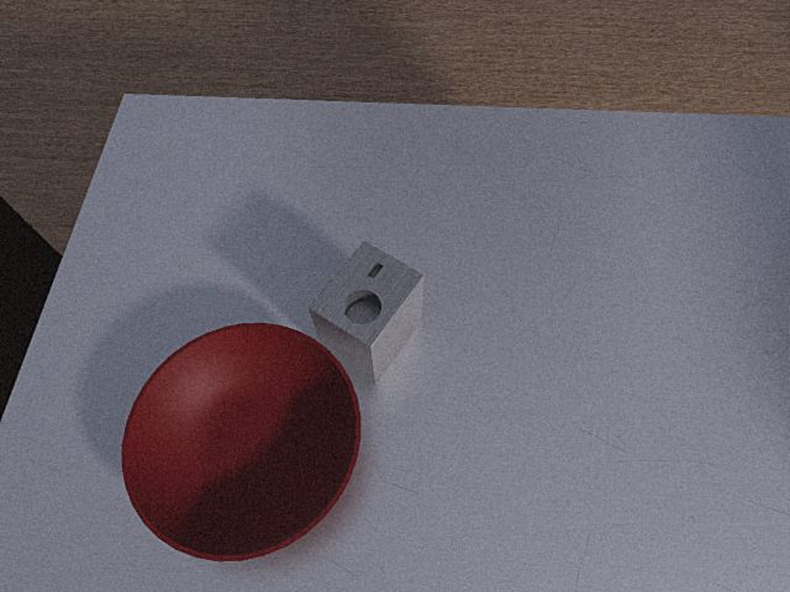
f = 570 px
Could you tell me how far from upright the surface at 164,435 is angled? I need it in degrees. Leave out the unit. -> 42
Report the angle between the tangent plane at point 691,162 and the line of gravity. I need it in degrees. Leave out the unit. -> 90
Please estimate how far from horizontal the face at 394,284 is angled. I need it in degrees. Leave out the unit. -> 0
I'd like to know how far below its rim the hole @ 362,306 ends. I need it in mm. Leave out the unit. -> 17
